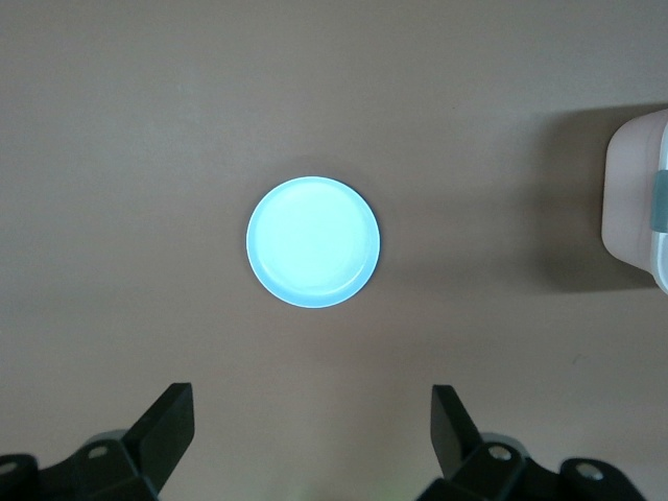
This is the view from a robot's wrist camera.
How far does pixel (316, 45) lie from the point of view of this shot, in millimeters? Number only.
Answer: 526
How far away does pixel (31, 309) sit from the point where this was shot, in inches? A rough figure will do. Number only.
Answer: 24
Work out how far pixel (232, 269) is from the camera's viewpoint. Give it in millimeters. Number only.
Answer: 592
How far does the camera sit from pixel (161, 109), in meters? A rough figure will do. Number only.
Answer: 0.54
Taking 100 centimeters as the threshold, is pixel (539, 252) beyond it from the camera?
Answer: no
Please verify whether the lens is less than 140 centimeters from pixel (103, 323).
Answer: yes
